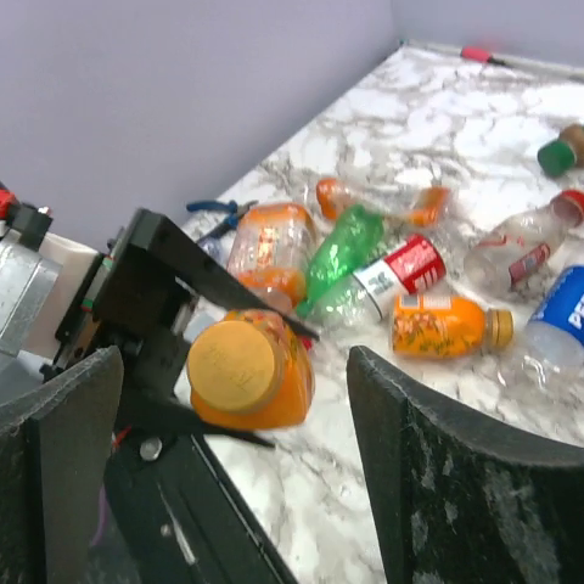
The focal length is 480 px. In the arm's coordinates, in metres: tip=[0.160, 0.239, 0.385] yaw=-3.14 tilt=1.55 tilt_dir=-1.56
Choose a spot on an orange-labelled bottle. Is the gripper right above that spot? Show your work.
Orange-labelled bottle: pixel (250, 370)
Where the gripper would land: (410, 560)
Gap right in the image ≈ -0.012 m
Gap up in the image ≈ 0.019 m
Image right, in the arm's axes = (cos(yaw), sin(yaw)) = (cos(-3.14), sin(-3.14)) = (-1.000, -0.002)
Image up, in the arm's axes = (-sin(yaw), cos(yaw)) = (0.002, -1.000)
Move = gap right × image right + gap up × image up = -0.012 × (-1.000, -0.002) + 0.019 × (0.002, -1.000) = (0.012, -0.019) m
New position = tip + move = (0.160, 0.239) + (0.012, -0.019) = (0.172, 0.220) m
Distance to move = √(0.012² + (-0.019)²) = 0.022 m
Lined up (within 0.02 m)? 0.022 ≥ 0.02, so no
